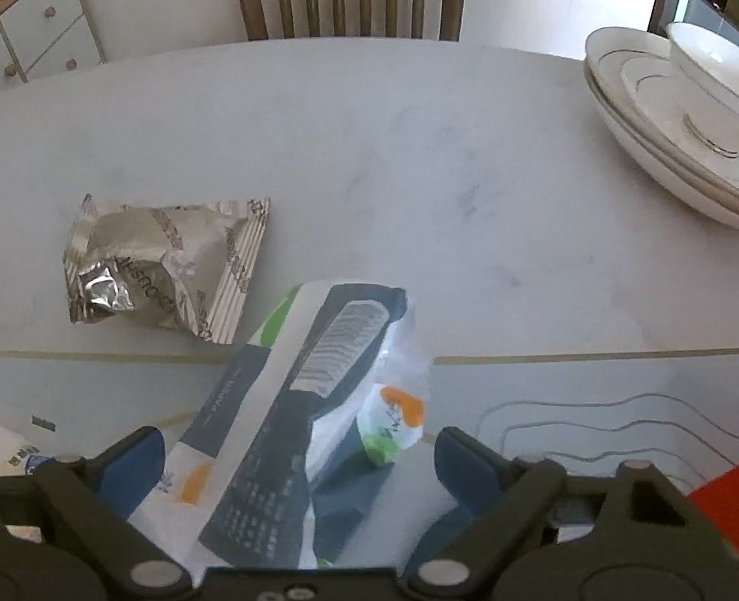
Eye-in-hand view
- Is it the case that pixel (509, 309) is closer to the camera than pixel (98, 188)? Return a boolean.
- True
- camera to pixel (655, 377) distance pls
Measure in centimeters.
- 20.1 centimeters
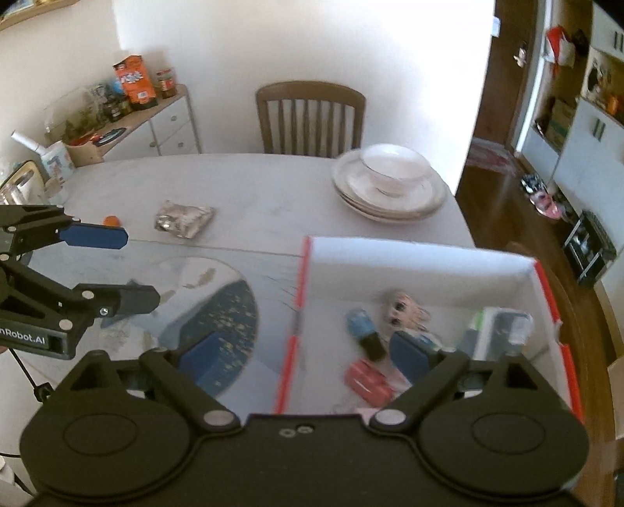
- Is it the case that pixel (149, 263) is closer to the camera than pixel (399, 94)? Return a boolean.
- True
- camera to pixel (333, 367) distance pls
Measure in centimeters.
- 30.7 centimeters
